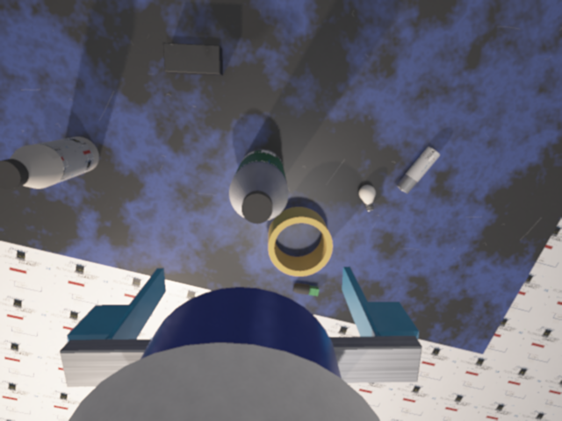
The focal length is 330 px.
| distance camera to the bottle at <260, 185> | 0.338 m |
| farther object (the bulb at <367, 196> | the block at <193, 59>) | the bulb |
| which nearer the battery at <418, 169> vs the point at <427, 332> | the battery at <418, 169> |
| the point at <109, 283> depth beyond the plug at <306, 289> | 0.715 m |
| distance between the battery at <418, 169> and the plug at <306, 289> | 0.250 m |
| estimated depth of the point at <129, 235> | 0.517 m |
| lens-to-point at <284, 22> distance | 0.433 m |
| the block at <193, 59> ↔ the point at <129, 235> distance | 0.279 m |
